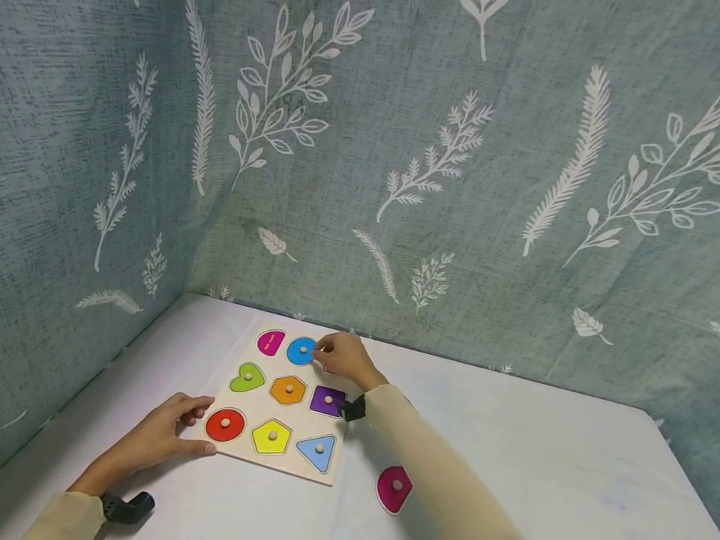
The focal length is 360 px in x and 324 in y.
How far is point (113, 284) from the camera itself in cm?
45.8

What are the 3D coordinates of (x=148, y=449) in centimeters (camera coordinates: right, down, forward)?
(-27.0, 25.4, 44.1)

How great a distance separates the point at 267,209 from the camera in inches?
27.75

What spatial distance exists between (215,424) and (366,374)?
0.815ft

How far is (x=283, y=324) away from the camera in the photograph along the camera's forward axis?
764mm

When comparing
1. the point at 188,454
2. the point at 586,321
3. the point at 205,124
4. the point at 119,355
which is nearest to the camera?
the point at 188,454

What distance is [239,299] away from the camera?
2.637 feet

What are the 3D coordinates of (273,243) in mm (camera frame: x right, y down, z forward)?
(-179, -61, 738)

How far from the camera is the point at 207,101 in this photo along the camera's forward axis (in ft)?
1.775

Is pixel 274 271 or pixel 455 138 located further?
pixel 274 271

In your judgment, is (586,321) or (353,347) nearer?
(353,347)

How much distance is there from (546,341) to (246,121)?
72.1 cm

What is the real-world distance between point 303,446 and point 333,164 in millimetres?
521

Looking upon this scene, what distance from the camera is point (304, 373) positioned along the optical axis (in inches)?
25.98

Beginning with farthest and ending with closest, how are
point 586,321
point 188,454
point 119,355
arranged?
1. point 586,321
2. point 119,355
3. point 188,454

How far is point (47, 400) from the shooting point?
0.413 meters

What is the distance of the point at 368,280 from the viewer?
2.414 feet

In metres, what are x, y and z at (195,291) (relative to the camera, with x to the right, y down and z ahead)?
(-0.374, 0.053, 0.796)

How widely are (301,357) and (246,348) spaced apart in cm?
10.7

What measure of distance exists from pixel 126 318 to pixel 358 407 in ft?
1.294

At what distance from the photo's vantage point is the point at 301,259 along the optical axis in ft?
2.429

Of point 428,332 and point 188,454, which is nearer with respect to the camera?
point 188,454

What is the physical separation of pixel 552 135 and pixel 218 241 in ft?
2.067
